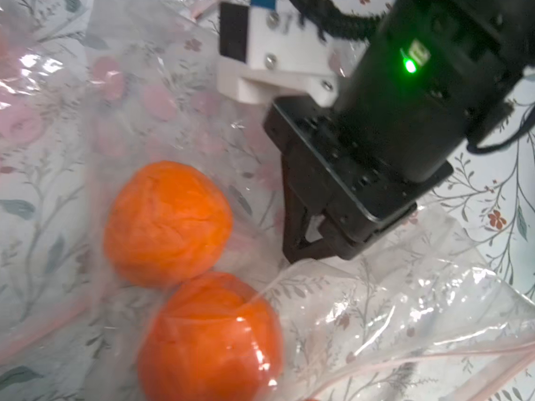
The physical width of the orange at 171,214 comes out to 6.0 centimetres.
